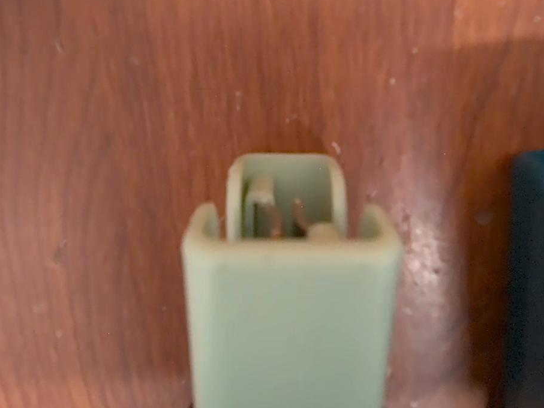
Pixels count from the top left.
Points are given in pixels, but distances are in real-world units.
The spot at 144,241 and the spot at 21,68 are 41 mm apart.
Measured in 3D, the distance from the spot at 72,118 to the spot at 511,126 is 88 mm.
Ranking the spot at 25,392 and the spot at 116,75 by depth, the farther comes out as the spot at 25,392.
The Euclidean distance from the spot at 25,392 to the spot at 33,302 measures 25 mm.
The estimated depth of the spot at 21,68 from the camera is 79 mm.
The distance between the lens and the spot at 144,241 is 91 mm.
